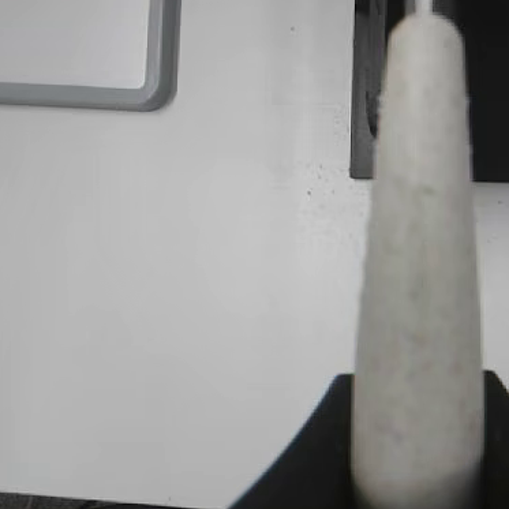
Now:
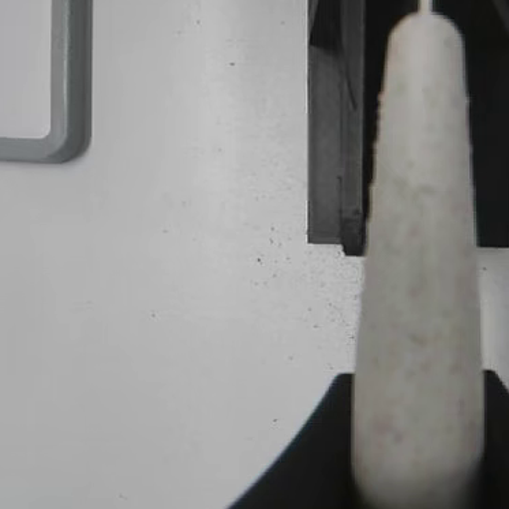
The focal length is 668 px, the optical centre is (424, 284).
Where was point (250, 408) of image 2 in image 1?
[297, 320]
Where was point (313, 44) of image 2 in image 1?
[357, 11]
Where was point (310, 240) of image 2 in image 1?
[351, 176]
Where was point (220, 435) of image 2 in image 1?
[271, 343]
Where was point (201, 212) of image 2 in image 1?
[262, 152]
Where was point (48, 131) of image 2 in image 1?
[143, 82]
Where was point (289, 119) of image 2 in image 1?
[338, 74]
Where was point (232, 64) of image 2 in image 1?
[292, 29]
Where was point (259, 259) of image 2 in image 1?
[309, 193]
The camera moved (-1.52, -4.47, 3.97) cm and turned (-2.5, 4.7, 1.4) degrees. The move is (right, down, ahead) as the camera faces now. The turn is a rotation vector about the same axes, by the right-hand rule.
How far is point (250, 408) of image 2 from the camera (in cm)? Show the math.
Same point in image 1: (297, 320)
Lens distortion: small
Corrected for the turn = (297, 320) rotated by (2.5, -4.7, -1.4) degrees = (240, 295)
Shift in y = 295 - 408 = -113 px
Pixels from centre = 295 - 284 = 11 px
Depth = (focal length * move down - pixels from centre * move ahead) / shift = (668 * (-4.47) - 11 * 3.97) / (-113) = (-2985.96 - 43.67) / (-113) = -3029.63 / (-113) = 26.8 cm
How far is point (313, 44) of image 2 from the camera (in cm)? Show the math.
Same point in image 1: (357, 11)
Lens distortion: small
Corrected for the turn = (357, 11) rotated by (2.5, -4.7, -1.4) degrees = (292, -25)
Shift in y = -25 - 44 = -69 px
Pixels from centre = -25 - 284 = -309 px
Depth = (focal length * move down - pixels from centre * move ahead) / shift = (668 * (-4.47) - (-309) * 3.97) / (-69) = (-2985.96 - (-1226.73)) / (-69) = -1759.23 / (-69) = 25.5 cm
